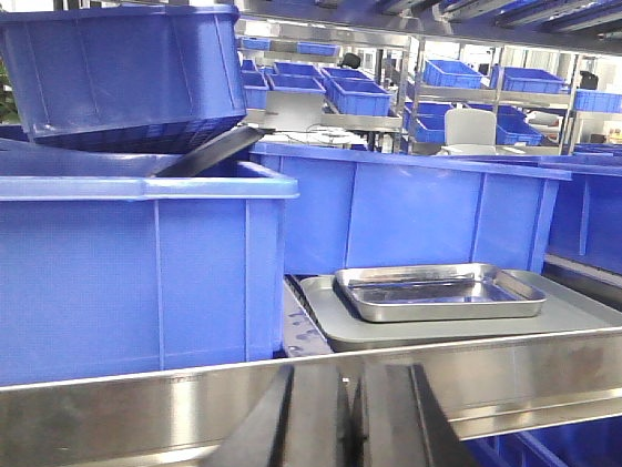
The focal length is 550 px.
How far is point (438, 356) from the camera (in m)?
0.49
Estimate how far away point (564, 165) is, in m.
0.90
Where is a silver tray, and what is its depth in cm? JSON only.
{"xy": [469, 291], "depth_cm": 74.4}
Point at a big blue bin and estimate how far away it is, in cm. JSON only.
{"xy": [119, 78], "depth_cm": 87.9}
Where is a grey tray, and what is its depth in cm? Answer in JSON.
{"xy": [568, 311], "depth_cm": 68.5}
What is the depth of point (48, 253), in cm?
39.2
